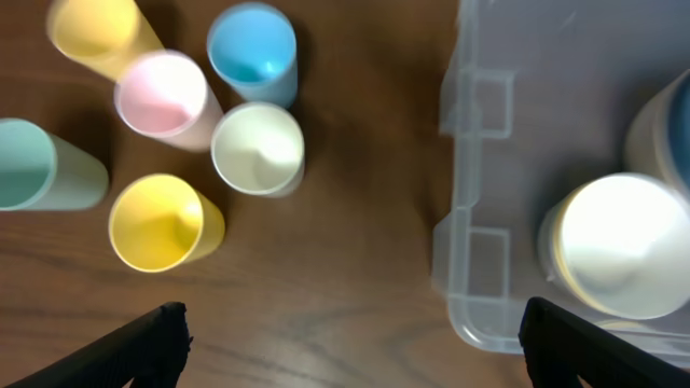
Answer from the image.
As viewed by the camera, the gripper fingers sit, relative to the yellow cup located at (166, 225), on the right.
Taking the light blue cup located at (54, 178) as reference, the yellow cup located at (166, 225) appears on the right side in the photo.
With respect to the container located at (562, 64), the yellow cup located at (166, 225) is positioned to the left in the frame.
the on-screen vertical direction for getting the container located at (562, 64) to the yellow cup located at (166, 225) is down
